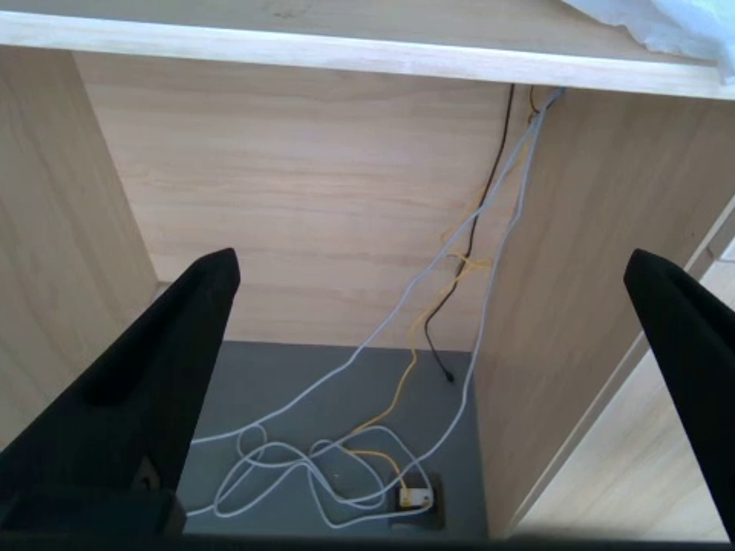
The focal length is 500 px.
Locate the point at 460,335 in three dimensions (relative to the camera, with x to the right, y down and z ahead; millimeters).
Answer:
(227, 149, 1241)

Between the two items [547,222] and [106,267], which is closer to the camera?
[547,222]

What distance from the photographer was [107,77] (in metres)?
0.846

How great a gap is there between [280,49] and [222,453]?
1.001 meters

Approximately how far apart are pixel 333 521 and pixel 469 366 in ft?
1.498

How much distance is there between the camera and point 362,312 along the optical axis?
1208 mm

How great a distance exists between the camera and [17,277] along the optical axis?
2.399 feet

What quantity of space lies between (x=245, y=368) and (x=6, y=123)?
2.311ft

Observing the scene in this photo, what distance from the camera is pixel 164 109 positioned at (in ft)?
2.882

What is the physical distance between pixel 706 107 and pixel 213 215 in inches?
32.74

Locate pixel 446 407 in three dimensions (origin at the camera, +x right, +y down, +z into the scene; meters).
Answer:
(0.185, 0.307, 1.184)

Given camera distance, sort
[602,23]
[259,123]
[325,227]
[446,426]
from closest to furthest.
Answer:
[602,23], [259,123], [325,227], [446,426]

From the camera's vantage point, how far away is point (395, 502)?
41.74 inches

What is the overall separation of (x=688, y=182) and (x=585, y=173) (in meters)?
0.226

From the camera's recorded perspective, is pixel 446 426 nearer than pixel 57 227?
No

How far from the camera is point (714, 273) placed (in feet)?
1.330

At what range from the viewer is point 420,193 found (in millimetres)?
962

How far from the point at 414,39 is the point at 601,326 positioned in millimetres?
424

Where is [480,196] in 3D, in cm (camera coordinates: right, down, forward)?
(21.0, -14.2, 95.7)

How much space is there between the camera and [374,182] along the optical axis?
95.5cm

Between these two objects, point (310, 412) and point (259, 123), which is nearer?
point (259, 123)

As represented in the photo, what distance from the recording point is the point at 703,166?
0.419 metres

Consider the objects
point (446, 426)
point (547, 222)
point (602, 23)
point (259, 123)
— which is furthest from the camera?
point (446, 426)
